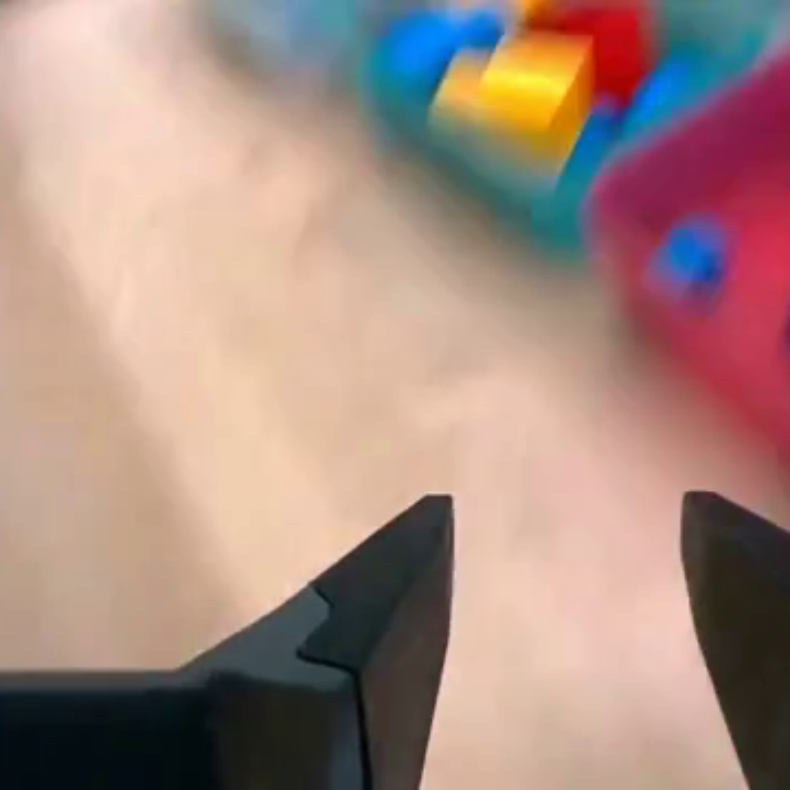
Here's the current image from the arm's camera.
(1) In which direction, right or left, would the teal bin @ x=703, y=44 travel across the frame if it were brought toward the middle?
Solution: Left.
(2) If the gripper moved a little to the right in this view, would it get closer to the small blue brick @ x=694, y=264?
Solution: Yes.
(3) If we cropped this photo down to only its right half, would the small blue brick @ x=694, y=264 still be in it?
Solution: Yes.
